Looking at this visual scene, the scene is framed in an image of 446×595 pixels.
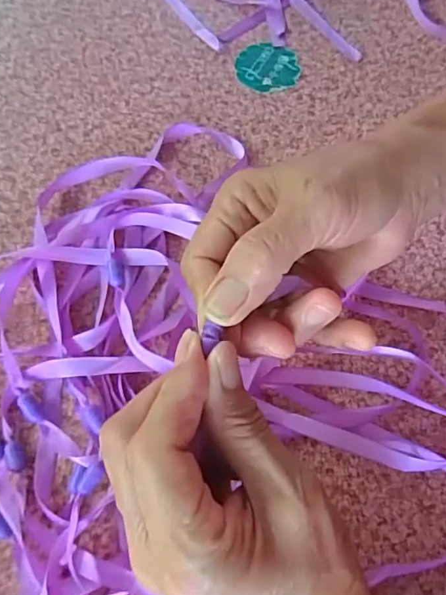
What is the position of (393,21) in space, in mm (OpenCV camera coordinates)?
(131, -207, 364)

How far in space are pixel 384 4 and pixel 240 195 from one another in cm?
25.8

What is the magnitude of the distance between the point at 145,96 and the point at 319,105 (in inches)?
4.77

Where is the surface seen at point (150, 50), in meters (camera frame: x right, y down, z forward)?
(-0.047, -0.179, 0.376)

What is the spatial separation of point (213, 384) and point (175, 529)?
0.163ft

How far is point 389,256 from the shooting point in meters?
0.243

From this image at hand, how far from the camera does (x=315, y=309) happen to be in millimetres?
198

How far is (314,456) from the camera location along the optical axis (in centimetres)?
27.1

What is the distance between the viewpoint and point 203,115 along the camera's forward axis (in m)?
0.353

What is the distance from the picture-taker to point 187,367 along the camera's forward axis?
188 millimetres

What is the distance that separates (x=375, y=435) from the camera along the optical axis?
0.873 feet

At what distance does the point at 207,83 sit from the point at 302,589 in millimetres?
317

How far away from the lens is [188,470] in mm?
171

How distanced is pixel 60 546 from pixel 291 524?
0.456ft

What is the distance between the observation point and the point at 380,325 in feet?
0.952

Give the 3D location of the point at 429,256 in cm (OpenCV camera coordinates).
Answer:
(13.2, -2.6, 30.1)

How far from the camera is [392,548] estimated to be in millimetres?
251
